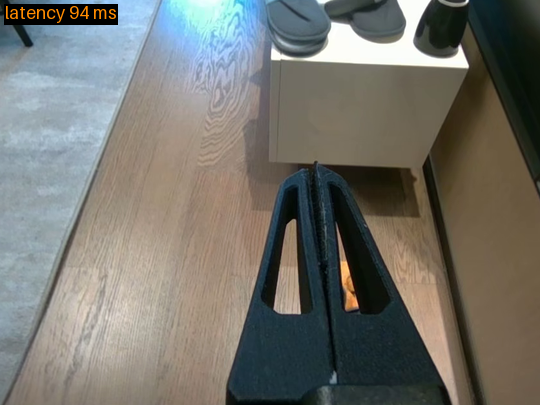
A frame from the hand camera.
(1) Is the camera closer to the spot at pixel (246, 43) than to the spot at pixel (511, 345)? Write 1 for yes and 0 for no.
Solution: 0
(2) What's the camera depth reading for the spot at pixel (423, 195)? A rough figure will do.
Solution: The camera is 1110 millimetres from the spot at pixel (423, 195).
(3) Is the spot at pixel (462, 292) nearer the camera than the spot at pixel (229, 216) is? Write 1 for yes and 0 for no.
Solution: 1
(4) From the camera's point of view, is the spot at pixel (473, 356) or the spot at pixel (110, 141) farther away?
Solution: It would be the spot at pixel (110, 141).
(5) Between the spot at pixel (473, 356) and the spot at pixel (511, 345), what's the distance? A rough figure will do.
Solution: My estimate is 149 millimetres.
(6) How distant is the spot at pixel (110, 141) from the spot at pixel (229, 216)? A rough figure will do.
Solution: It comes to 434 millimetres.
